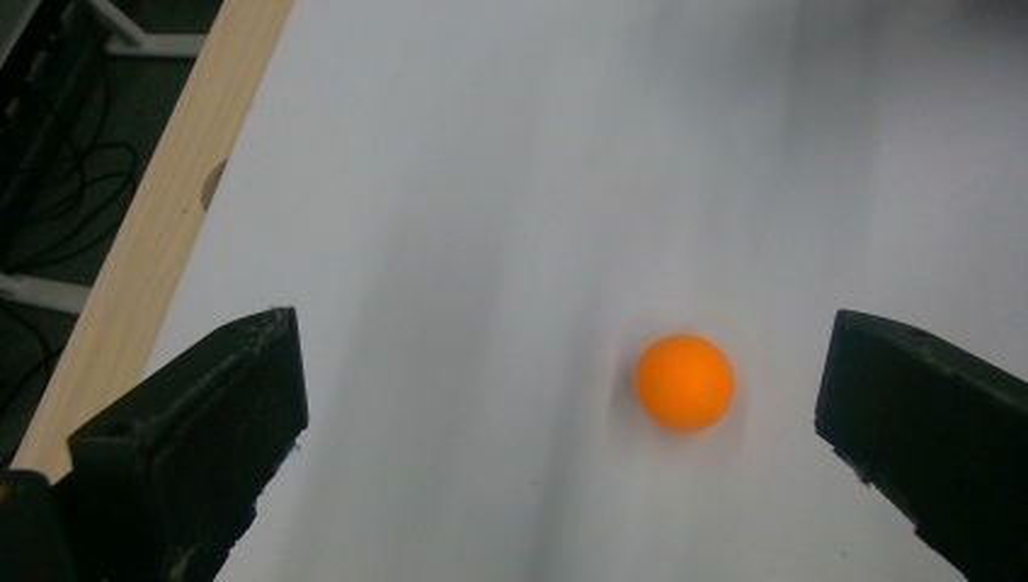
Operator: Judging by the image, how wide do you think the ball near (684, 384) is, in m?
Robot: Approximately 0.039 m.
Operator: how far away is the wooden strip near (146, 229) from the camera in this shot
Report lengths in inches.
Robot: 14.9 in or so.
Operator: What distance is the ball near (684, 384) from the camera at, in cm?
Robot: It's roughly 20.5 cm from the lens.
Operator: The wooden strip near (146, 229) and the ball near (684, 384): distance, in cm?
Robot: That's roughly 38.3 cm.
